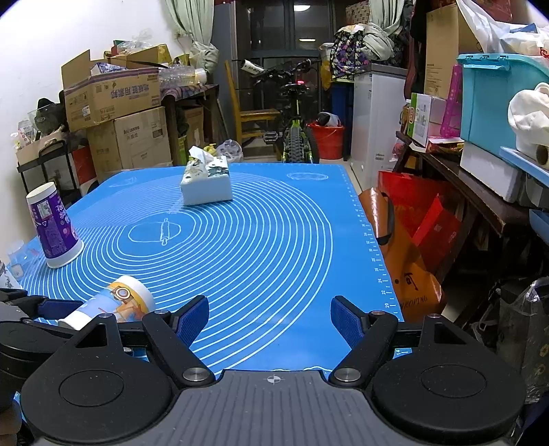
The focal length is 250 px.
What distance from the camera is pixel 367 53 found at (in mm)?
1405

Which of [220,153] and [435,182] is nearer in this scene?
[435,182]

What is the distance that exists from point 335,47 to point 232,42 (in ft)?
3.119

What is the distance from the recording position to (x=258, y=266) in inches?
11.93

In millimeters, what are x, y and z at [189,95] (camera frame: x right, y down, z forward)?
(-505, -888, 1332)

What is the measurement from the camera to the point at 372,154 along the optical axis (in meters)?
1.386

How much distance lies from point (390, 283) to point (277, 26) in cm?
339.1

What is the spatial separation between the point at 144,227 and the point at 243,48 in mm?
2703

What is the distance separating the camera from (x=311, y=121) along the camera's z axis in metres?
2.145

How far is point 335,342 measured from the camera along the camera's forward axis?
211mm

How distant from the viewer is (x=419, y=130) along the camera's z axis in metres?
0.838

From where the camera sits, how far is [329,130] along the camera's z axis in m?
1.993

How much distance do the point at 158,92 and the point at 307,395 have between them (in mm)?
1494

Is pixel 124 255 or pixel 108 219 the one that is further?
pixel 108 219

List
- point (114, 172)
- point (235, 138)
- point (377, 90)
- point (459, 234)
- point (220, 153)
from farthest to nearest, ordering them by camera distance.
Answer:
1. point (235, 138)
2. point (220, 153)
3. point (377, 90)
4. point (114, 172)
5. point (459, 234)

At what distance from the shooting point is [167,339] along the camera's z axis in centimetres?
7.2

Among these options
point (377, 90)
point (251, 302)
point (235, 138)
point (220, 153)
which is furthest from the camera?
point (235, 138)

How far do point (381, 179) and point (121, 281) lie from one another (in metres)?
1.087

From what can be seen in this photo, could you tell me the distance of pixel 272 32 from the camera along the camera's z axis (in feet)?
7.837

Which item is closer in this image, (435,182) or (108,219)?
(108,219)

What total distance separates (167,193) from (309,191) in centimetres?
29.3

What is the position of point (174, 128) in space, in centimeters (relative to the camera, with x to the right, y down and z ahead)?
(-57.5, -66.1, 132.1)

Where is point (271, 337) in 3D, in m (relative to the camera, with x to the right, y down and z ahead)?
(-0.001, 0.086, 0.219)
